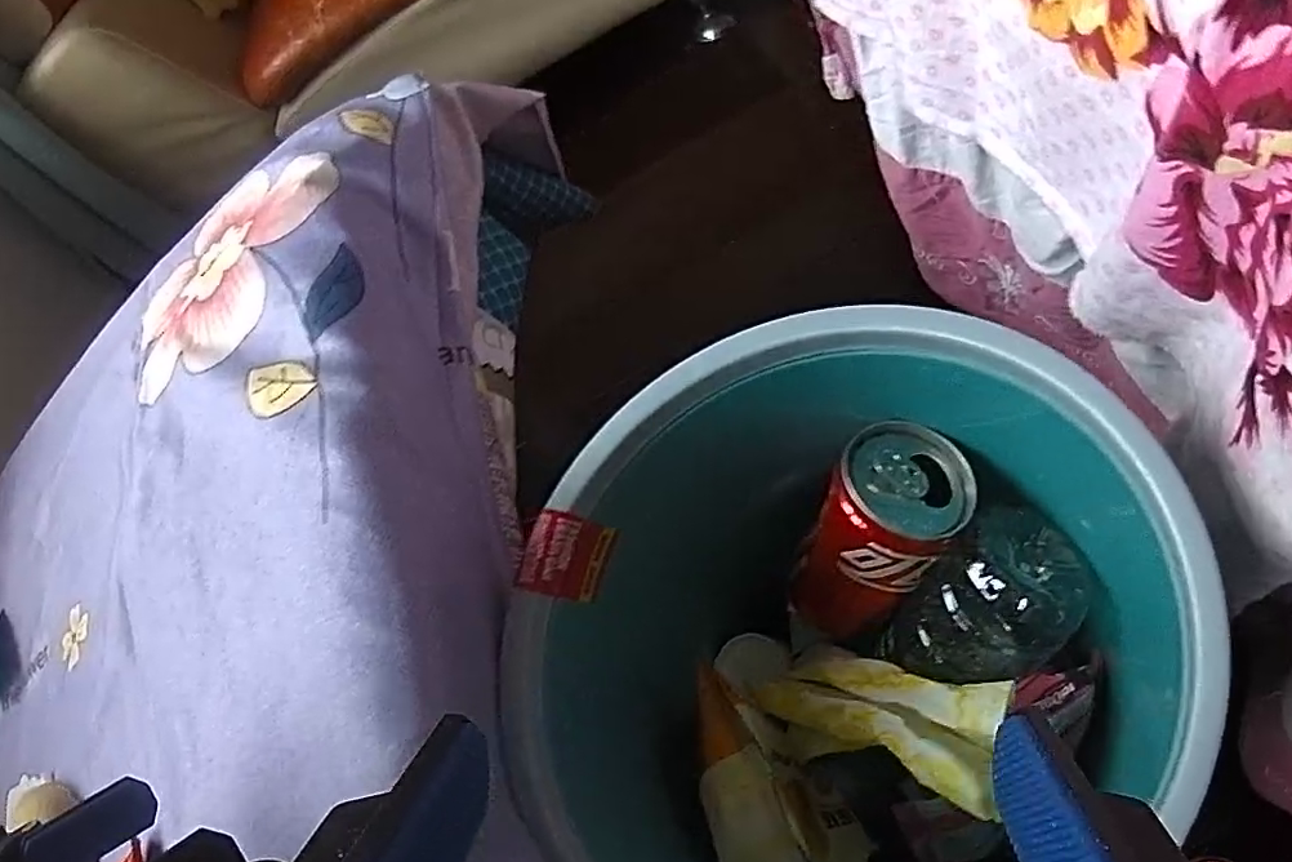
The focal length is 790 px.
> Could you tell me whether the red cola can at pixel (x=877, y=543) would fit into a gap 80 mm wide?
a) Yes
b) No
a
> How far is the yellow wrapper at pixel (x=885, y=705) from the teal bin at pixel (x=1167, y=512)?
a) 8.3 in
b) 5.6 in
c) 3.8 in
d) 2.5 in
b
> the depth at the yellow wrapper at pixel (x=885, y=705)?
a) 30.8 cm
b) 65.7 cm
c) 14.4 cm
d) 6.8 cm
a
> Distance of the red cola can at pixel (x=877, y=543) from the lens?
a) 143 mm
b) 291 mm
b
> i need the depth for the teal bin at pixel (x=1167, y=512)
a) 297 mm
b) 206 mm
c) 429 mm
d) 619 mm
b
